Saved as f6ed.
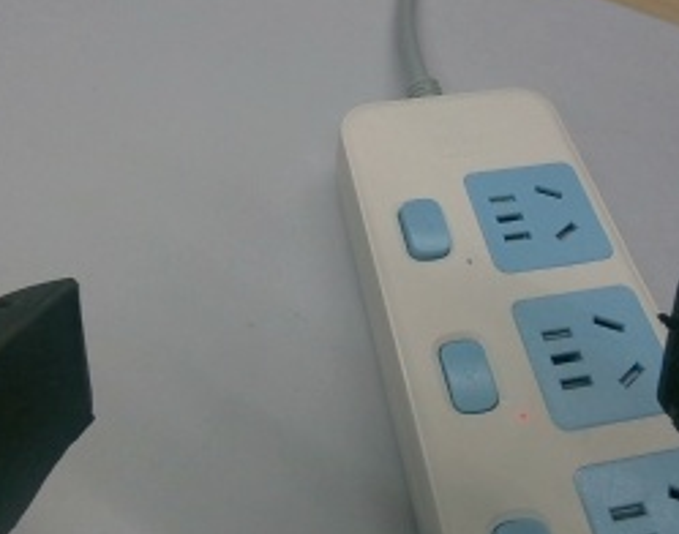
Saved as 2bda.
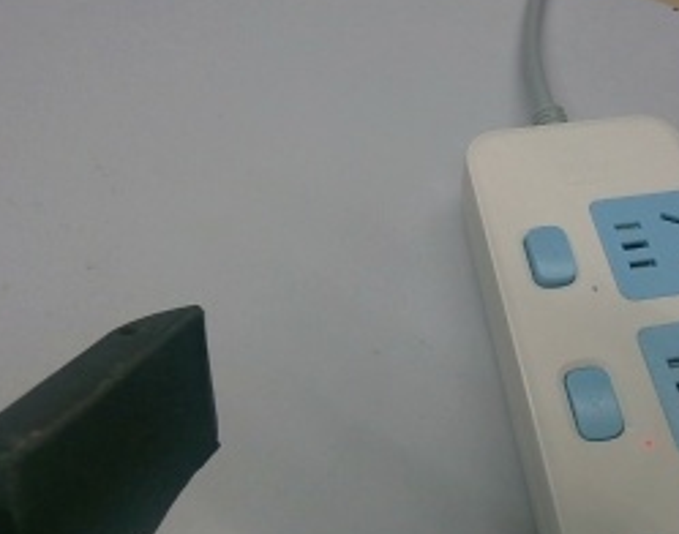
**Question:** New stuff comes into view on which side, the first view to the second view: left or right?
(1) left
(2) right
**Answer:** 1

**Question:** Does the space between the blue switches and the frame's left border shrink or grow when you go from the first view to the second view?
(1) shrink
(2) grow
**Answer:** 2

